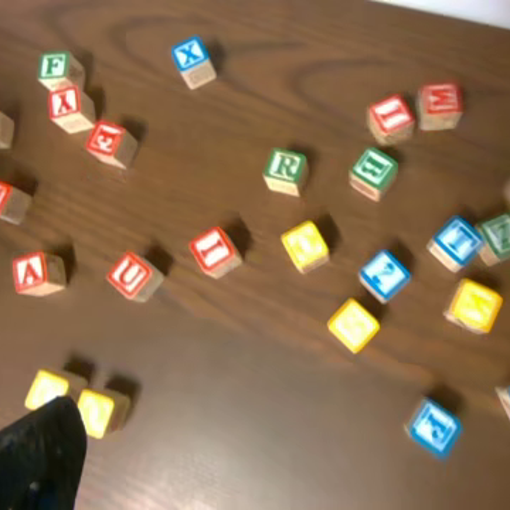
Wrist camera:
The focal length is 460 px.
### A horizontal scan of the image sees the yellow block at (x=302, y=240) before the green block at (x=503, y=234). At which edge, left or right, does the scan finish?
right

### If this photo were rotated 180 degrees, would the blue-topped cube at (x=384, y=275) end up right of centre?
no

### Going straight to the blue-topped cube at (x=384, y=275) from the green block at (x=503, y=234), does the wrist move toward the image's left or right side?
left

### Which side edge of the frame is the yellow-faced cube at (x=353, y=325) closest to: right or left?
right

### Which of the yellow block at (x=302, y=240) or the yellow-faced cube at (x=353, y=325) leaves more empty space between itself and the top of the image?
the yellow-faced cube

